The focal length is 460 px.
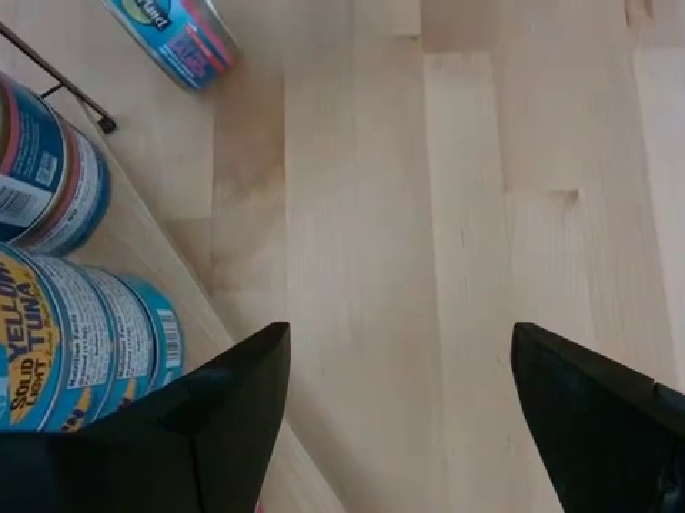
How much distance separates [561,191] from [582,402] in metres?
0.24

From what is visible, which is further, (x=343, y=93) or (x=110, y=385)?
(x=343, y=93)

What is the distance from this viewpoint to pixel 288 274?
29.2cm

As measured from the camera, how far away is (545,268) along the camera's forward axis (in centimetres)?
28.2

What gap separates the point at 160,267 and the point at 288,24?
18.9cm

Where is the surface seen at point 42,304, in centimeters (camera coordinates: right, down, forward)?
(-9.1, 1.5, 14.4)

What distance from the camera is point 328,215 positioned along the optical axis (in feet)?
0.97

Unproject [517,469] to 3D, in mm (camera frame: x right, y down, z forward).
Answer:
(103, 126, 264)

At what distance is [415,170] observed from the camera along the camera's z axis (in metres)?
0.30

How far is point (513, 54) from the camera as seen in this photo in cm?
30.6

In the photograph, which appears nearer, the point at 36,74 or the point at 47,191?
the point at 47,191

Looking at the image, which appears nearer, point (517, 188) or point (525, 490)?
point (525, 490)

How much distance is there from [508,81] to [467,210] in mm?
94

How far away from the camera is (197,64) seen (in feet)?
0.92

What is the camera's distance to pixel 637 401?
0.07 meters

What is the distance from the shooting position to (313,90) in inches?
12.26

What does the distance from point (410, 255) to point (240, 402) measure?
0.23 m

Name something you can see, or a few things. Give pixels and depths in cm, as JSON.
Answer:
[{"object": "teal tins", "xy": [60, 342], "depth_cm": 14.6}]
